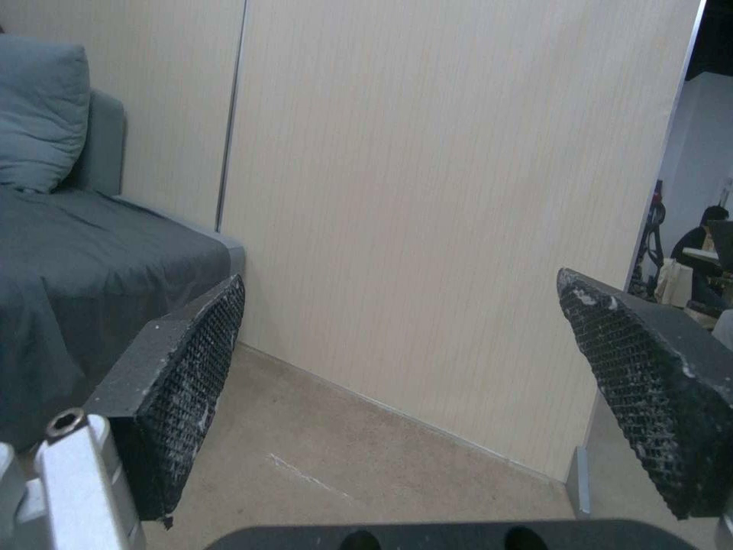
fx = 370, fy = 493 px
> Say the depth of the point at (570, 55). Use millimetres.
912
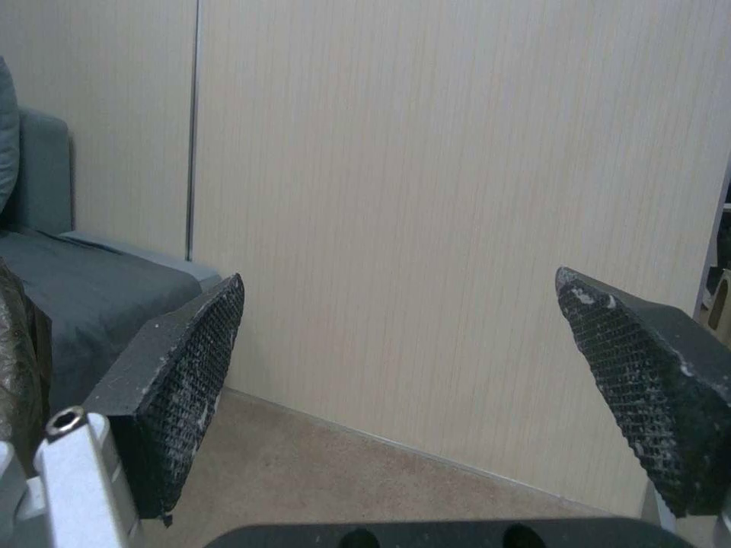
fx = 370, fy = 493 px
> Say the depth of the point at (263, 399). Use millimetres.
1133
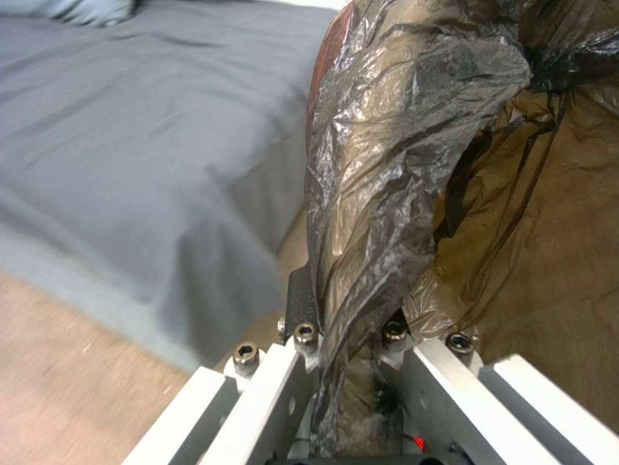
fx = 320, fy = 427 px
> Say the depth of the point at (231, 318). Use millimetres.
415
